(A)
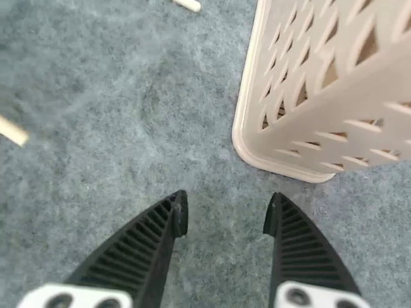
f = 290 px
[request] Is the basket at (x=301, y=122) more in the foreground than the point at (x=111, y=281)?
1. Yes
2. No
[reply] 2
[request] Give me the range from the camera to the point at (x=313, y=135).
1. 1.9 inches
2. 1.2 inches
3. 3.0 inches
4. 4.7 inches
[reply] 4
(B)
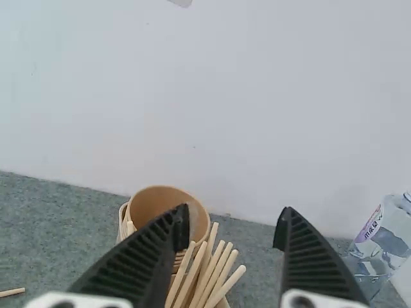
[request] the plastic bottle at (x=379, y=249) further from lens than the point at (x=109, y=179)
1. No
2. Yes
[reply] 1
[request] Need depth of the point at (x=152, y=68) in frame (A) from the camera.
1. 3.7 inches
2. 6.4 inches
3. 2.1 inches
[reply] 2
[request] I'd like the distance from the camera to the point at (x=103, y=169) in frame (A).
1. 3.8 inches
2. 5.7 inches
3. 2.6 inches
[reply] 2
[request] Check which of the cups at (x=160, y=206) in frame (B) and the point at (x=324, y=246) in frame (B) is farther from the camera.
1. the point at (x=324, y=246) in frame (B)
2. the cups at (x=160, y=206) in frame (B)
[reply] 2
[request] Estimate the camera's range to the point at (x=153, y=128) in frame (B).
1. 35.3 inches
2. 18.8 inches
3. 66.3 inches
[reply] 2
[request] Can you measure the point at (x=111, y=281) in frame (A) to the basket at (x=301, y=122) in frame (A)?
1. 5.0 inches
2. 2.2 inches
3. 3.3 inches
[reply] 3
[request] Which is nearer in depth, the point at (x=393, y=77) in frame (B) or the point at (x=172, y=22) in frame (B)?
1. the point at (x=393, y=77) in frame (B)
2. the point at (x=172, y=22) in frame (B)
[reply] 2
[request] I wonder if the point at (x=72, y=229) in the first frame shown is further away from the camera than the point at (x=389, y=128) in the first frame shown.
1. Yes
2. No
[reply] 1
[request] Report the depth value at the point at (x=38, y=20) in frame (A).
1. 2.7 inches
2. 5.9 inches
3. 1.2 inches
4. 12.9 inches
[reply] 2
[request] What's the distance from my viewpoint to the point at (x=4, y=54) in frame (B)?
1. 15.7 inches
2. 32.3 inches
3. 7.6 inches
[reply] 1
